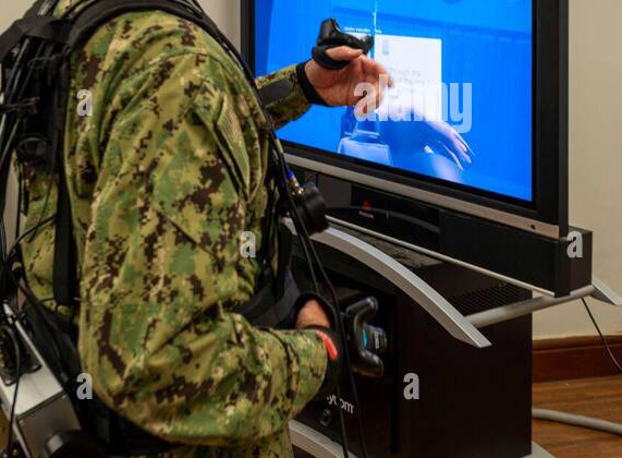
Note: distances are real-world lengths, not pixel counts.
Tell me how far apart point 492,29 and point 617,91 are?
184 cm

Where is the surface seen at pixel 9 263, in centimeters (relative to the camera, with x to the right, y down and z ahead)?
(-38, 4, 153)

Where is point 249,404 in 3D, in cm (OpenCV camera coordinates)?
(-6, 19, 128)

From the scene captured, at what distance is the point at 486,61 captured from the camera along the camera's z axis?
2668 millimetres

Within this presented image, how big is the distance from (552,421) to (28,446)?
114 inches

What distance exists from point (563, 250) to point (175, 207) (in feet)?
4.60

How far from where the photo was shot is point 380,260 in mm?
2832

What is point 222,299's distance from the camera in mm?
1258

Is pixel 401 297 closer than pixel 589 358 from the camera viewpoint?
Yes

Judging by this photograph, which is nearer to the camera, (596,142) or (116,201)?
(116,201)

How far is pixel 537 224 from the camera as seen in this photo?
8.26ft

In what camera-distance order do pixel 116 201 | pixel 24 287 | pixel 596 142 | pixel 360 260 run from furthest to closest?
pixel 596 142 → pixel 360 260 → pixel 24 287 → pixel 116 201

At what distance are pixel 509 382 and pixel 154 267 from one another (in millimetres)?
2056

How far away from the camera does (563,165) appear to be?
2.45m

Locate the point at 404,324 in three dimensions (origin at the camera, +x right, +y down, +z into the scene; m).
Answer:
(0.24, 0.24, 3.02)

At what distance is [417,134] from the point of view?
294 centimetres

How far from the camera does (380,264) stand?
282 cm

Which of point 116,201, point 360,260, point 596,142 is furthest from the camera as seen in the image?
point 596,142

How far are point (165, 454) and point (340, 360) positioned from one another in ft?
0.75

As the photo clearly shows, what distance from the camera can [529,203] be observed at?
100 inches

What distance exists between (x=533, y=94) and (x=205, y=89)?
4.55ft

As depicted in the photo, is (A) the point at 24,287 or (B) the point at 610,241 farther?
(B) the point at 610,241

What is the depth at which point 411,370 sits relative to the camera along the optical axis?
3.00 metres
